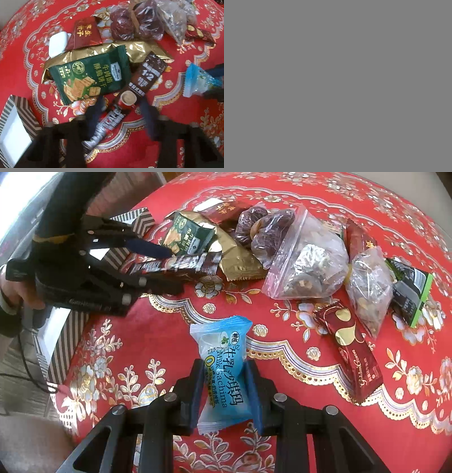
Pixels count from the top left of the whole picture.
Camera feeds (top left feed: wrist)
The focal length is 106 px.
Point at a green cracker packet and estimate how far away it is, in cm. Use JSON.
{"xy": [92, 77], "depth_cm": 11.3}
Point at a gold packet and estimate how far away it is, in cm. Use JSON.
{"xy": [140, 49], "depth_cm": 12.2}
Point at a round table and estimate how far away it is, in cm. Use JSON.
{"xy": [169, 130], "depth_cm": 6.4}
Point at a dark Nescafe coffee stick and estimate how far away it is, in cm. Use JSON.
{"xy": [137, 87], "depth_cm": 10.7}
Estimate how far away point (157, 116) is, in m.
0.082
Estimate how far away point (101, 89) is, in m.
0.118
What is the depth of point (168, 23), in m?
0.132
